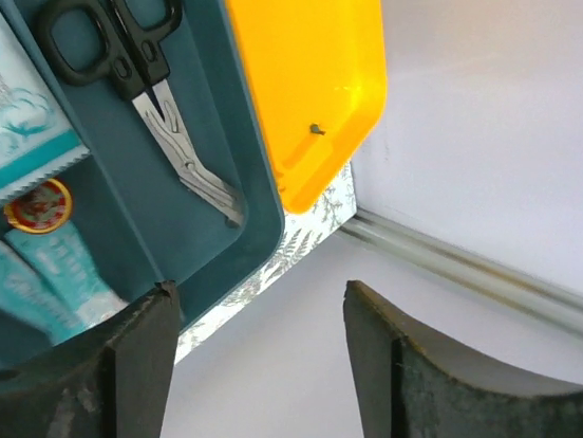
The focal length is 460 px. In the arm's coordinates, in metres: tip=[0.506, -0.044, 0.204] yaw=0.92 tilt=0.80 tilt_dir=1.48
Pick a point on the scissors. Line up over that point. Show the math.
Scissors: at (129, 64)
Where the gripper would land: (127, 202)
Offset right in the picture ≈ 0.010 m
Offset up in the picture ≈ 0.061 m
Picture right, in the arm's axes = (cos(yaw), sin(yaw)) = (cos(0.92), sin(0.92)) = (0.606, 0.796)
Picture up, in the arm's axes = (-sin(yaw), cos(yaw)) = (-0.796, 0.606)
Move = offset right × picture right + offset up × picture up = 0.010 × (0.606, 0.796) + 0.061 × (-0.796, 0.606) = (-0.042, 0.045) m
Target = tip + move = (0.506, -0.044) + (-0.042, 0.045) = (0.464, 0.001) m
Length of the move = √((-0.042)² + 0.045²) = 0.062 m
Lined up before moving (within 0.02 m)? 0.062 ≥ 0.02, so no
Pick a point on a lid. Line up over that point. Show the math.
Lid: at (306, 19)
Where the gripper would land: (127, 202)
Offset right in the picture ≈ 0.156 m
Offset up in the picture ≈ 0.071 m
Picture right, in the arm's axes = (cos(yaw), sin(yaw)) = (cos(0.92), sin(0.92)) = (0.606, 0.796)
Picture up, in the arm's axes = (-sin(yaw), cos(yaw)) = (-0.796, 0.606)
Move = offset right × picture right + offset up × picture up = 0.156 × (0.606, 0.796) + 0.071 × (-0.796, 0.606) = (0.038, 0.167) m
Target = tip + move = (0.506, -0.044) + (0.038, 0.167) = (0.544, 0.123) m
Length of the move = √(0.038² + 0.167²) = 0.171 m
Lined up before moving (within 0.02 m)? 0.171 ≥ 0.02, so no
